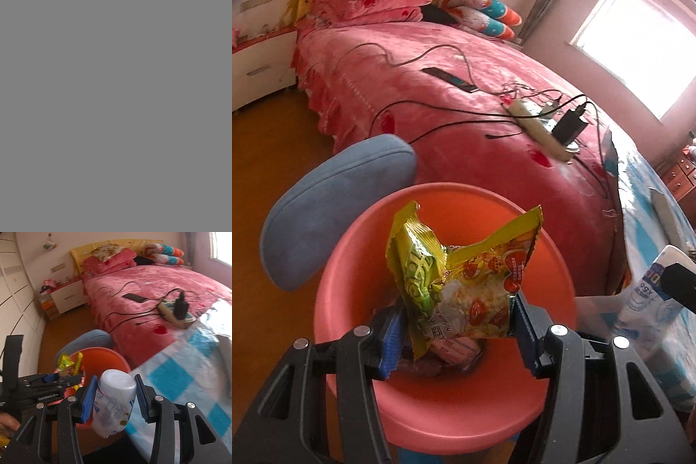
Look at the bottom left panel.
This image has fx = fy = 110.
**Question:** Along the camera's viewing axis, how much farther is the white nightstand at (66,298) than the bin at (102,357)?
**Answer:** 108.5 cm

**Question:** Find the real distance, not the image one, between the white nightstand at (66,298) and the blue-checked table at (205,383).
**Answer:** 173.5 cm

**Question:** how much farther is the point at (100,341) compared to the snack bag at (68,364)
**Answer:** 19.4 cm

**Question:** Give an estimate of the distance between the point at (111,260) and the snack bag at (68,364).
**Answer:** 143.2 cm

